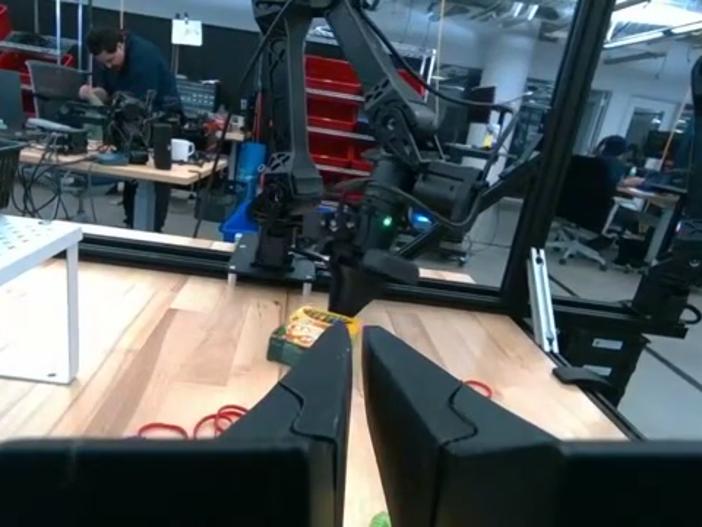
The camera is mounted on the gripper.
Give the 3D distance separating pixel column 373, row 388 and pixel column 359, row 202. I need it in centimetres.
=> That's roughly 46.8cm.
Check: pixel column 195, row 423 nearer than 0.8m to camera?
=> yes
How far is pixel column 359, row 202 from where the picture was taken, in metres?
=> Its depth is about 0.549m.
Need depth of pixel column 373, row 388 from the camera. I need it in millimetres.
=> Close to 90mm.
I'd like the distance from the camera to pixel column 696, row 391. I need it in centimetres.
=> Approximately 250.6cm.
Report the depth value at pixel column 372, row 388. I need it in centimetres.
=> Its depth is about 9.1cm.
